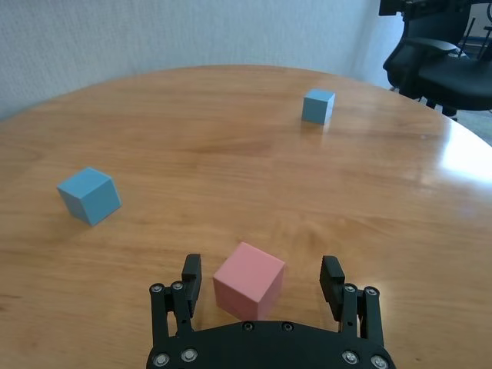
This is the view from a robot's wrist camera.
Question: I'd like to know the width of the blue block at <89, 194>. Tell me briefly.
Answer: 1.6 inches, roughly.

